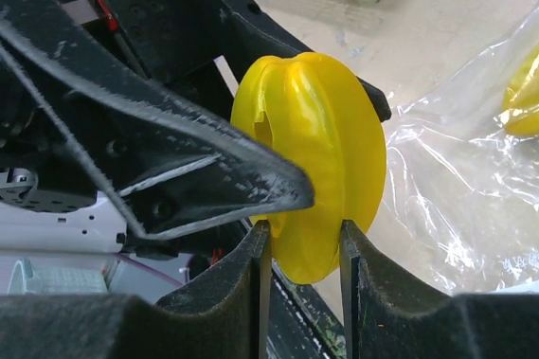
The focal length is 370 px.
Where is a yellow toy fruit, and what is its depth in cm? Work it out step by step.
Location: (301, 105)
Edge pixels: (292, 59), (338, 265)
Apparent span = √((338 - 292)² + (265 - 59)²) = 211 px
True span ≈ 8.0 cm
Depth = focal length × true span / apparent span = 370 × 8.0 / 211 = 14.0 cm
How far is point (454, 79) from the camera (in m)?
0.345
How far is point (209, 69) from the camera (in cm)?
19.2
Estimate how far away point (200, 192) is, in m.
0.139
